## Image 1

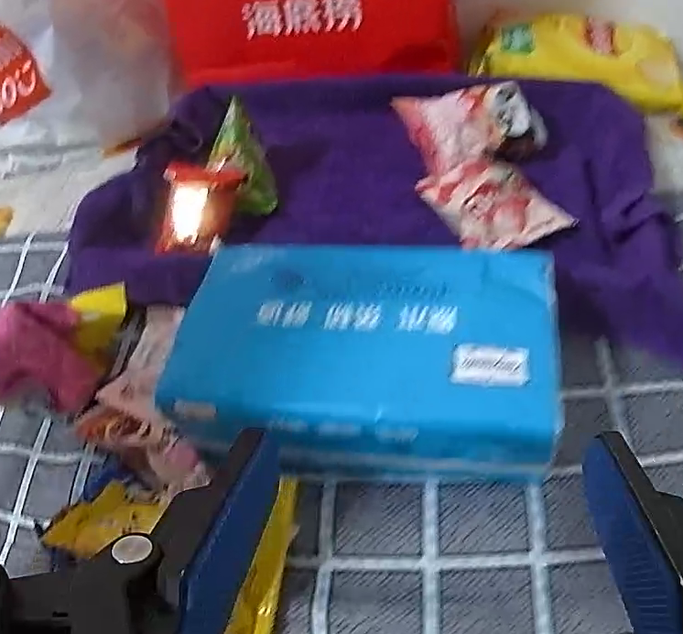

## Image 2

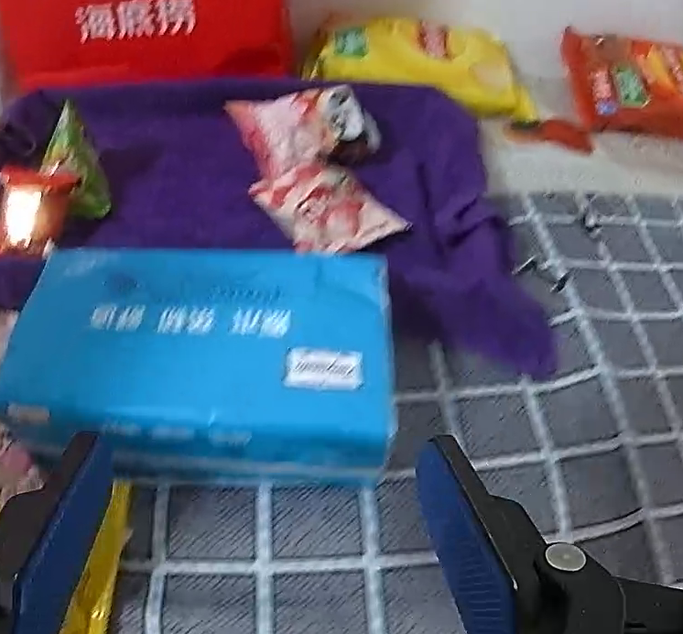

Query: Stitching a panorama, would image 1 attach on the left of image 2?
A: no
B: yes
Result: B
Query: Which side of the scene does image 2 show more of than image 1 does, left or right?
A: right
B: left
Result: A
